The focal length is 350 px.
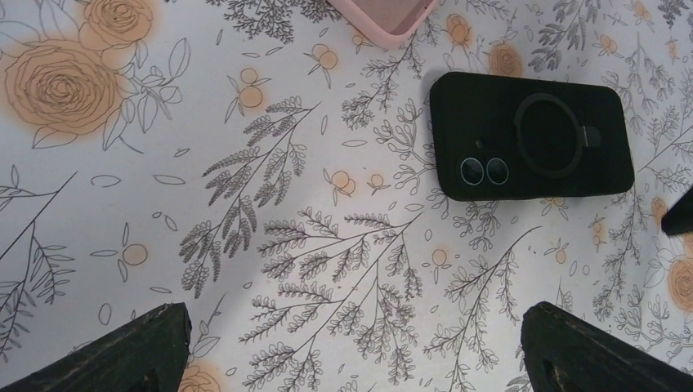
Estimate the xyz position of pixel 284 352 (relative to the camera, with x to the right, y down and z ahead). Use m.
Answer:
(-0.029, 0.073, 0.163)

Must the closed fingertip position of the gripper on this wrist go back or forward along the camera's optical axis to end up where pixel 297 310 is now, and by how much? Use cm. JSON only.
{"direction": "forward", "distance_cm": 7.3}

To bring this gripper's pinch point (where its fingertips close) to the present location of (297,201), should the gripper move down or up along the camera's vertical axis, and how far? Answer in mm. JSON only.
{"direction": "up", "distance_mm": 31}

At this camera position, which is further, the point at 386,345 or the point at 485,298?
the point at 485,298

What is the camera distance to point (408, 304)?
0.186 metres

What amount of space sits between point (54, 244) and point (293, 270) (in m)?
0.098

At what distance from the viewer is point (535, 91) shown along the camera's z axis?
8.73 inches

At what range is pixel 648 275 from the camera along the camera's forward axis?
0.247 m

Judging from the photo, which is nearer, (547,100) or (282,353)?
(282,353)

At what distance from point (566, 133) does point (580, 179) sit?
0.030 m

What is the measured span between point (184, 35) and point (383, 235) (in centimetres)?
14.0

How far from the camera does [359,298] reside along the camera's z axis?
17.8 cm

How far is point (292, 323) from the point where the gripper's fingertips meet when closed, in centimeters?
8.1

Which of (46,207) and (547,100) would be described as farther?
(547,100)

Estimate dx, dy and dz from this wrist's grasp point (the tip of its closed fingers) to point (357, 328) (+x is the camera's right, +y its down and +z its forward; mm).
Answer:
(3, 32, 80)

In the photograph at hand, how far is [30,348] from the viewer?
0.134 m

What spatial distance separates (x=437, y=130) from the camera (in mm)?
200

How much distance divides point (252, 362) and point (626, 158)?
267mm

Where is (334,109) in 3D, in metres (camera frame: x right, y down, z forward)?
(-0.007, -0.046, 0.188)

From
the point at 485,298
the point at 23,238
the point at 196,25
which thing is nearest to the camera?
the point at 23,238

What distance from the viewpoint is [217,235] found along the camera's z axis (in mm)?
161

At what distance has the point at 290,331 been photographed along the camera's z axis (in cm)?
16.5

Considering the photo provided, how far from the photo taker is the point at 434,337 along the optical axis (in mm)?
188

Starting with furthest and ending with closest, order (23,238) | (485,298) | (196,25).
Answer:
(485,298)
(196,25)
(23,238)

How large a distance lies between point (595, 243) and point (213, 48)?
10.31 inches

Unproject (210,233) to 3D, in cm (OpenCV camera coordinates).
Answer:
(-6.2, 1.7, 16.0)

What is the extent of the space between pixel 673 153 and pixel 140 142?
1.207 feet
